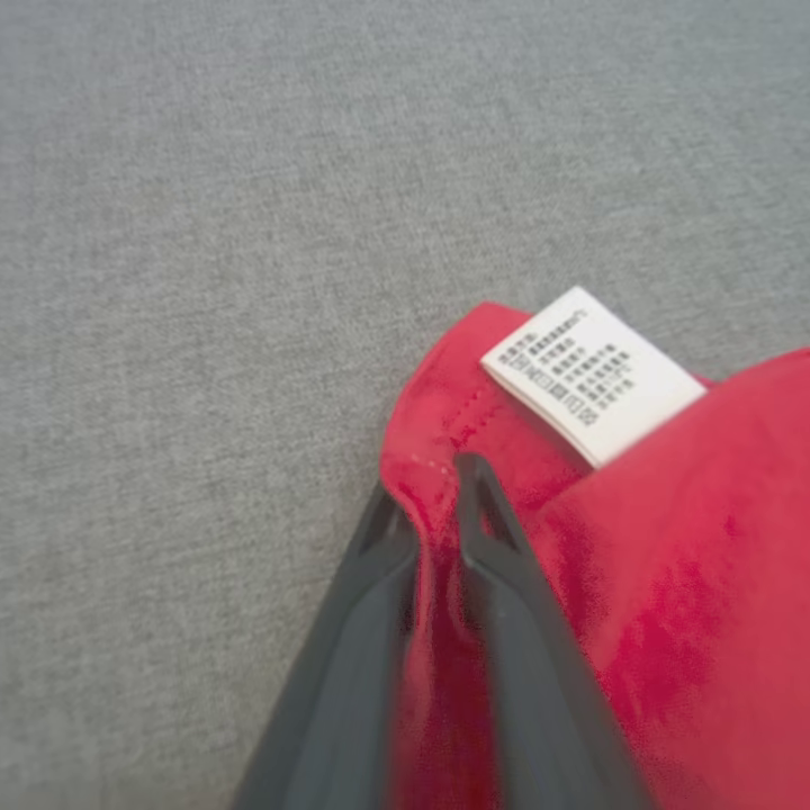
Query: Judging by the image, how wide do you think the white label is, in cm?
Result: 3.1cm
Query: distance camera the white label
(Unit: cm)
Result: 10.4cm
